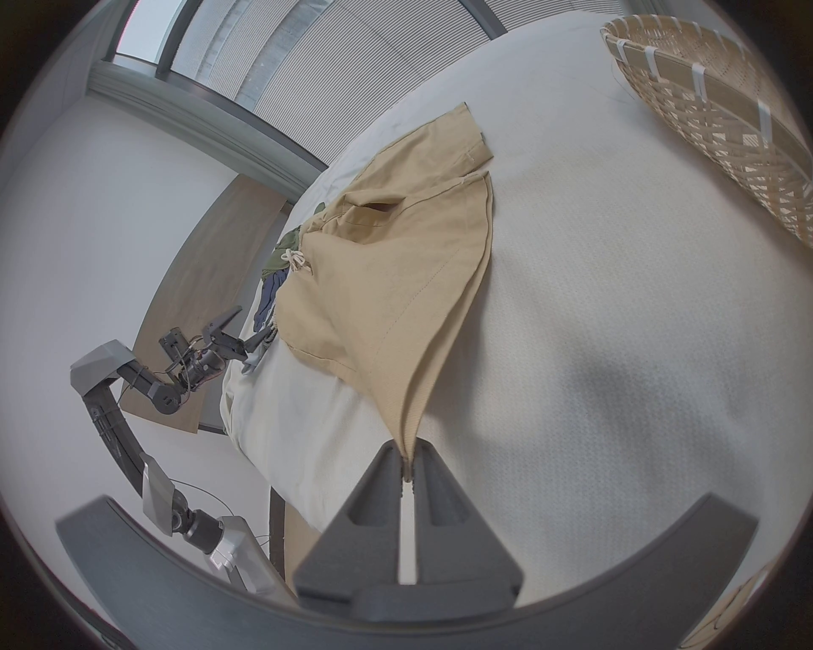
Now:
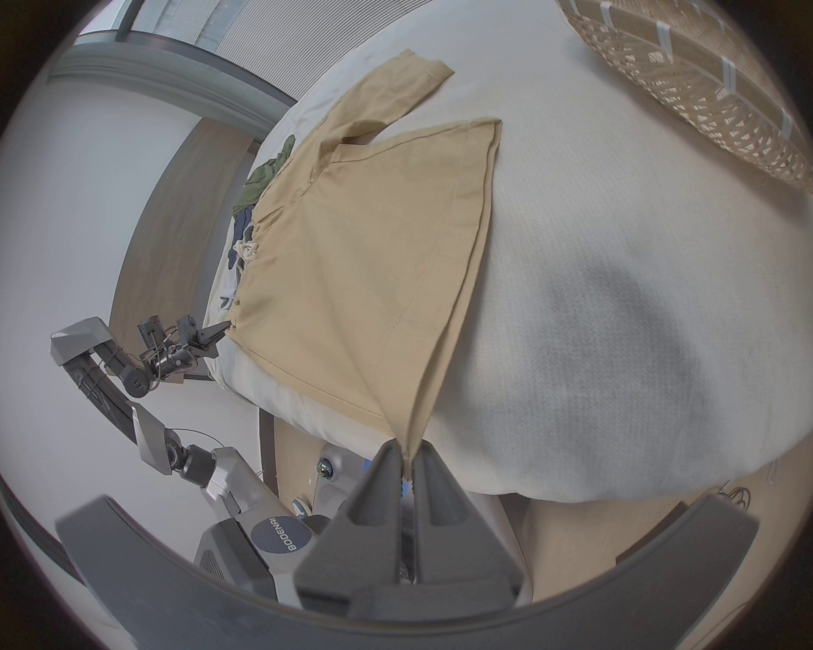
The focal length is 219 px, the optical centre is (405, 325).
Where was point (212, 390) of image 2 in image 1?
[225, 447]
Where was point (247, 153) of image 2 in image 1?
[280, 213]
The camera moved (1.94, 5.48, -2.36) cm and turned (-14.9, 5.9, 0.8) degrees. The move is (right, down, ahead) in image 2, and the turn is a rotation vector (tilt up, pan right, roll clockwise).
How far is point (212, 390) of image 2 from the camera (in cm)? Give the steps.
In image 1: (225, 447)
Lens distortion: too large to triangulate
Depth by eye ≈ 87.7 cm
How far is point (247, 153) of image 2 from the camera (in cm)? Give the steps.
In image 1: (280, 213)
Lens distortion: too large to triangulate
Depth by eye ≈ 94.7 cm
